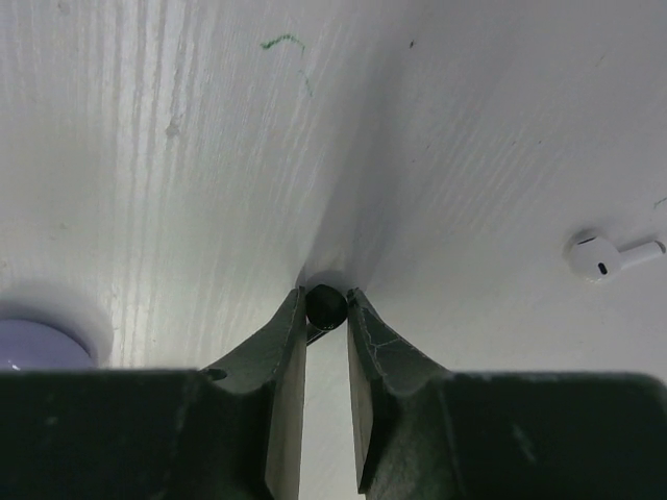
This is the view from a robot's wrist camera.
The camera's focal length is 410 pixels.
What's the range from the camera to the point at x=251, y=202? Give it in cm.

About 13 centimetres

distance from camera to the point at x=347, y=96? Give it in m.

About 0.11 metres

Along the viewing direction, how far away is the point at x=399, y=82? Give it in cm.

About 11 centimetres

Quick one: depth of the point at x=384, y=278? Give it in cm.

About 15 centimetres

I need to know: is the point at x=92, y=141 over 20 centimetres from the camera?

No

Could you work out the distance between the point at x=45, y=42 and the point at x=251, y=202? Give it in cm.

About 7 centimetres

